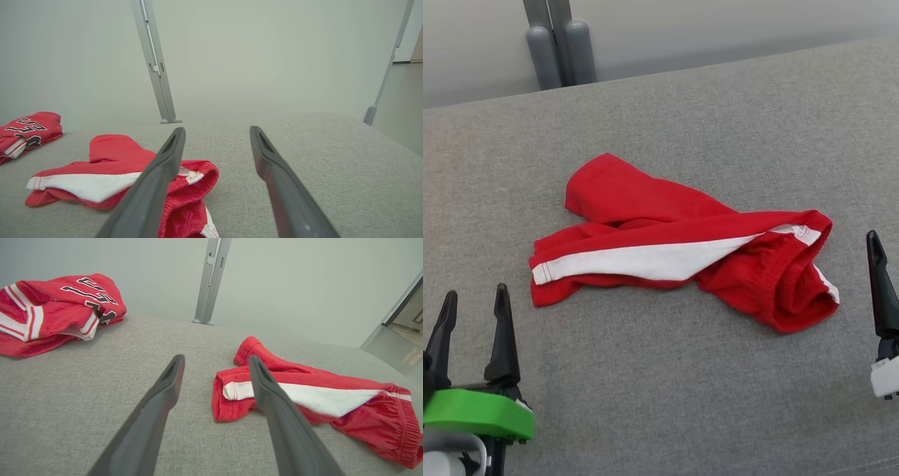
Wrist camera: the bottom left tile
**Which one is more in the foreground, pixel column 334, row 364 or the bunched red jersey seen at column 56, row 311?**
The bunched red jersey seen at column 56, row 311.

**Find how much deeper pixel column 196, row 308 is than pixel column 360, row 382 in this image.**
Around 46.2 centimeters.

**How far from the camera would you say pixel column 111, row 372 is?**
Around 20.9 centimeters.

**Guess how far pixel column 41, row 438 is from the lens.**
Around 13.5 centimeters.

